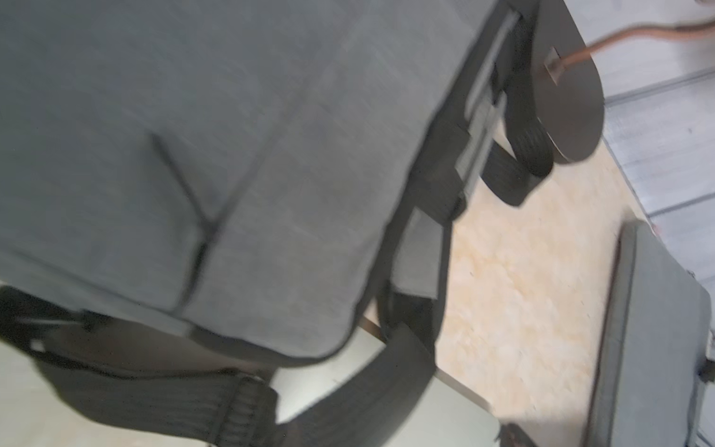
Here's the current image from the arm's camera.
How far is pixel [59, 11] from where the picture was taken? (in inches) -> Approximately 3.8 in.
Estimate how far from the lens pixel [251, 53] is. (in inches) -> Maybe 4.8 in.
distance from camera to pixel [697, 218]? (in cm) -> 44.6 cm from the camera.
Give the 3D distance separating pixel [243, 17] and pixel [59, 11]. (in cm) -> Roughly 4.8 cm.
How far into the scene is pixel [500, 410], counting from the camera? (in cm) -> Looks like 28.4 cm.
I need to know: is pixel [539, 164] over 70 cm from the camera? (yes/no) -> No.
